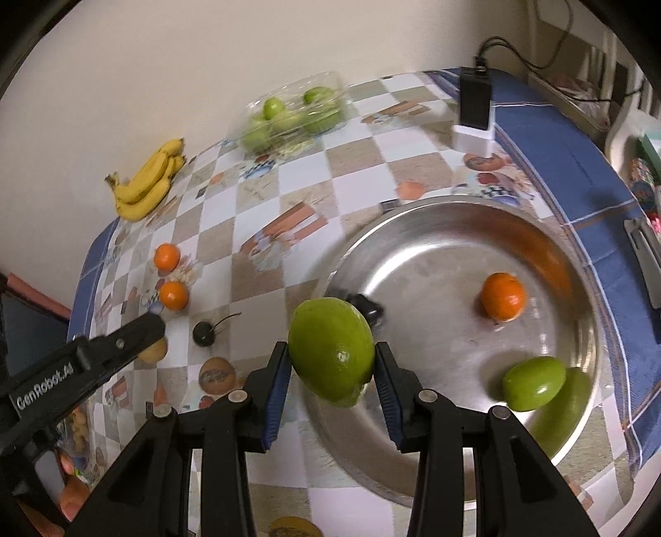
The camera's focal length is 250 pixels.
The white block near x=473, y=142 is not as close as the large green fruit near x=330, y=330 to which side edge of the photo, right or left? left
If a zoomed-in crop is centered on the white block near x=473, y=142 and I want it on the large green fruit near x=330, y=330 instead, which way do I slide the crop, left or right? left
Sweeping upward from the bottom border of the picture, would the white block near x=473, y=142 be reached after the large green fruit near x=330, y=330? yes
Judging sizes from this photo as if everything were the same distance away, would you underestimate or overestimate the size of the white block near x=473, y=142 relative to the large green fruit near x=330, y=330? underestimate
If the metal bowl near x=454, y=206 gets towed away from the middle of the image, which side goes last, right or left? left
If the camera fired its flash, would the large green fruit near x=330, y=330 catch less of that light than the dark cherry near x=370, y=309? no
